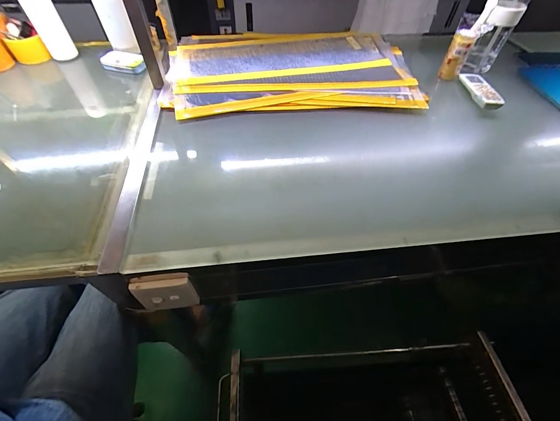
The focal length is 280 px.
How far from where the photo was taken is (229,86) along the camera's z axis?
26.11 inches

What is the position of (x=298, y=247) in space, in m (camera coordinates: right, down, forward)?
(0.028, 0.057, 0.419)

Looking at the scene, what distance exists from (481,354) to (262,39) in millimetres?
988

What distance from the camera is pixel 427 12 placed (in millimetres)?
1129

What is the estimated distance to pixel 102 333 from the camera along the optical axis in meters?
0.46

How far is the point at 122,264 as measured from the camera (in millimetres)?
394

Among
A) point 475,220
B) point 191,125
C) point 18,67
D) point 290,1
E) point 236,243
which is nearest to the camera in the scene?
point 236,243

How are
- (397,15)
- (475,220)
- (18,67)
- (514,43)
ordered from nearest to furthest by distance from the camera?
(475,220) → (18,67) → (514,43) → (397,15)

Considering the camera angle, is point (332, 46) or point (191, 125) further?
point (332, 46)

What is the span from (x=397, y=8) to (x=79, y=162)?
1353 millimetres

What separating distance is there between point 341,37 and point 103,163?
84.2 centimetres

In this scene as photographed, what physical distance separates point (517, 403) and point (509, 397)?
1.5cm

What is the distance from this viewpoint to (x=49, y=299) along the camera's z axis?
0.56 m

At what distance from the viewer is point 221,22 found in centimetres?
136.2

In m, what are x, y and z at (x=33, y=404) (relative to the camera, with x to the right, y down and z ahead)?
(-0.313, 0.246, 0.352)

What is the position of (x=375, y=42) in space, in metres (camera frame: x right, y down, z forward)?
(0.294, -0.517, 0.853)

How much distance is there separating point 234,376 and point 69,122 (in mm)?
634

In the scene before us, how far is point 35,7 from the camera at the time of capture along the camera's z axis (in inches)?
24.22

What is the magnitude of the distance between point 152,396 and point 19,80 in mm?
1007

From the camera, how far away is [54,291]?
0.58 m

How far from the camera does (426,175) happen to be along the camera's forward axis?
1044 mm

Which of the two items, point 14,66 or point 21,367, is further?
point 14,66

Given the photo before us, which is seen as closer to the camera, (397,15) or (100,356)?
(100,356)
